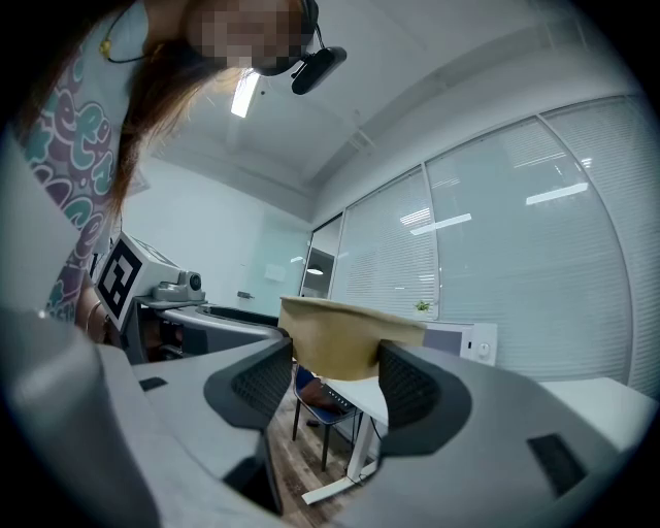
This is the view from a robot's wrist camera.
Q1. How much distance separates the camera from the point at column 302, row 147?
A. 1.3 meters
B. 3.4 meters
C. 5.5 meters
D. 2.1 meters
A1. D. 2.1 meters

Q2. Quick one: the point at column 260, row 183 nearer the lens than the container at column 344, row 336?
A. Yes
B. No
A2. B. No

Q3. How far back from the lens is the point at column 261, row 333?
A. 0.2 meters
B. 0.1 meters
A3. B. 0.1 meters

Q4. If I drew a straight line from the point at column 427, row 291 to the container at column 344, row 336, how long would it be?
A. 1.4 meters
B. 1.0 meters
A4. B. 1.0 meters

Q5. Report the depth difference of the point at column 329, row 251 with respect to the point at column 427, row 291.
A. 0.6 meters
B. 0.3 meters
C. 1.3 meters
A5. C. 1.3 meters

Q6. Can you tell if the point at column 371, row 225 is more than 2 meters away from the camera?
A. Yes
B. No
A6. B. No

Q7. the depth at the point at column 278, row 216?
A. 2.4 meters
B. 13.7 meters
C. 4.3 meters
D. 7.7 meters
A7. A. 2.4 meters

